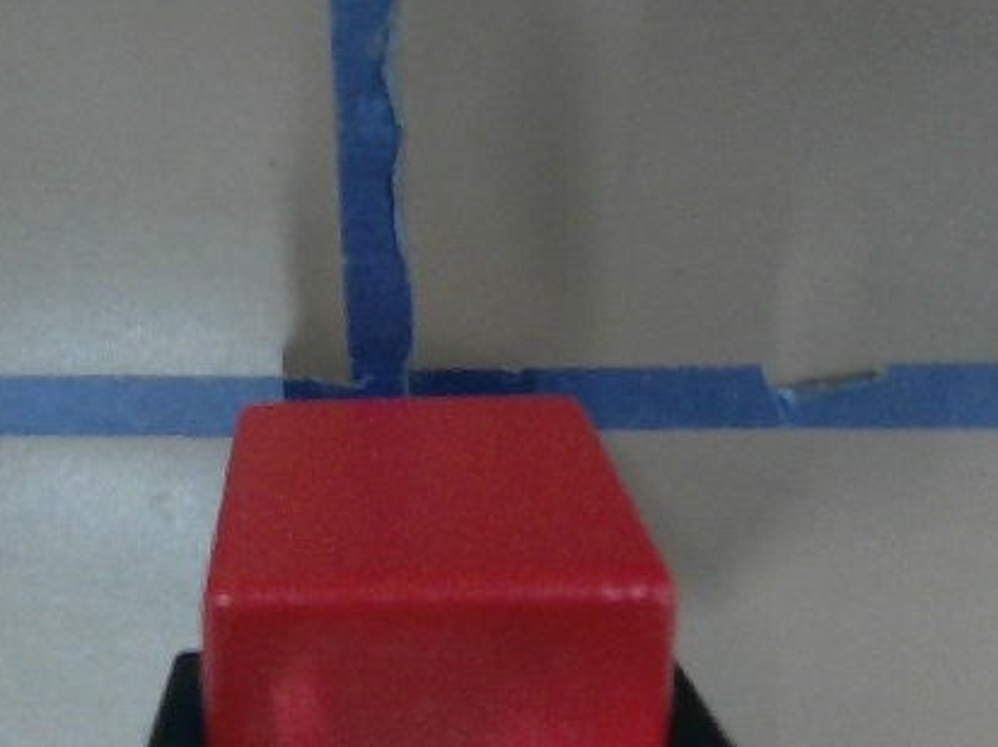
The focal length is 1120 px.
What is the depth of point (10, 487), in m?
0.180
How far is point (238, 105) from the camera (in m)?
0.157
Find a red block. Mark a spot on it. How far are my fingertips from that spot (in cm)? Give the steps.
Where the fingertips would meet: at (421, 714), depth ≈ 16.0 cm
Red block: at (441, 610), depth ≈ 11.7 cm
Forward = object depth - fingertip depth = 11.7 - 16.0 = -4.3 cm
Right of the fingertips ≈ -0.1 cm
Down from the fingertips ≈ -2.7 cm
Straight-line distance = √(forward² + right² + down²) = √((-4.3)² + (-0.1)² + (-2.7)²) = 5.1 cm
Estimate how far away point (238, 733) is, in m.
0.120
